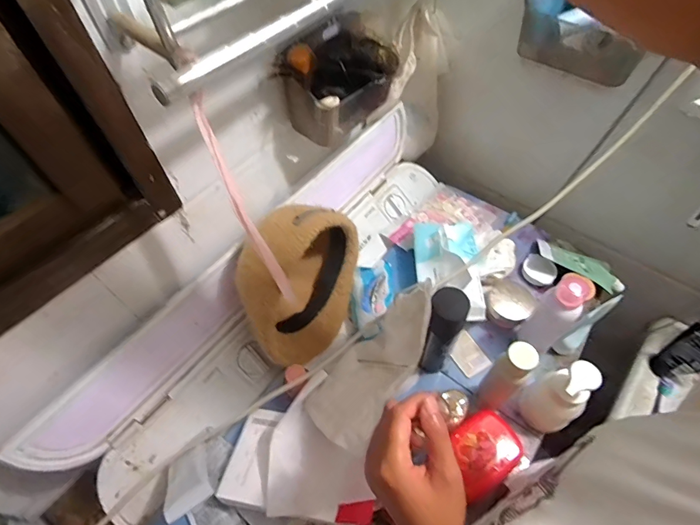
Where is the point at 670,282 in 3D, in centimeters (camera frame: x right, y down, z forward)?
(63.4, 4.0, 80.7)

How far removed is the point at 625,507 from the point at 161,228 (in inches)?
21.51

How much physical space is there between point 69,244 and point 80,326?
118 mm

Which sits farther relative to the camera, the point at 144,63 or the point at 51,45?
the point at 144,63

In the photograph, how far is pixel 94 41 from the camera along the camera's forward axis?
373mm

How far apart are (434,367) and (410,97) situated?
523 millimetres

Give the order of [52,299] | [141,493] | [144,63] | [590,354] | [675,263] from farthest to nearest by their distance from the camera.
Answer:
[590,354] → [675,263] → [141,493] → [52,299] → [144,63]

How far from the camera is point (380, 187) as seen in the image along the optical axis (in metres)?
0.841

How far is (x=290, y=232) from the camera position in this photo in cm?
56.3

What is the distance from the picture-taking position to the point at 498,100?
786mm

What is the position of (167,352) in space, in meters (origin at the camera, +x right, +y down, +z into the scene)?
(-0.274, 0.135, 0.614)

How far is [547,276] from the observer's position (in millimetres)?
741

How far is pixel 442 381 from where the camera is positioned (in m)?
0.666

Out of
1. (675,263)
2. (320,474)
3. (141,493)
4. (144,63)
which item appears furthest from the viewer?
(675,263)

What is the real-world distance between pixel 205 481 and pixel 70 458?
195 mm

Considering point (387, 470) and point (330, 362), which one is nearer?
point (387, 470)

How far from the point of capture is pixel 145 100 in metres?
0.435

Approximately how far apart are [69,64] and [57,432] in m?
0.452

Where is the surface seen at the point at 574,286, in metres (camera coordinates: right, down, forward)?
(0.291, 0.031, 0.530)

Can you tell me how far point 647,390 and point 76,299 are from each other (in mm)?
965

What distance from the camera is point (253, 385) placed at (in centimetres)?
67.7

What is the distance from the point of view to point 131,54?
0.403 meters

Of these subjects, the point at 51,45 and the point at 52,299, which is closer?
the point at 51,45
